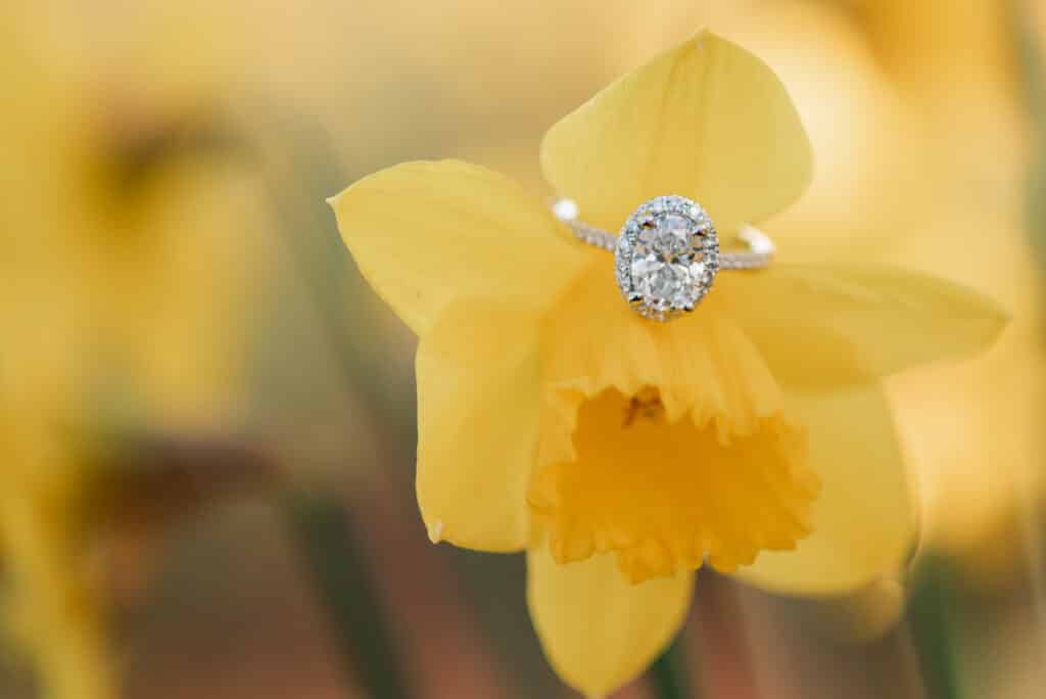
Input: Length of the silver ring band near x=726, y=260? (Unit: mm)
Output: 20
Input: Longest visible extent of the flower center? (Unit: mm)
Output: 26
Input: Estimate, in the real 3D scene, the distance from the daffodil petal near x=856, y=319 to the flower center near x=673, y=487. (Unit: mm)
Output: 23
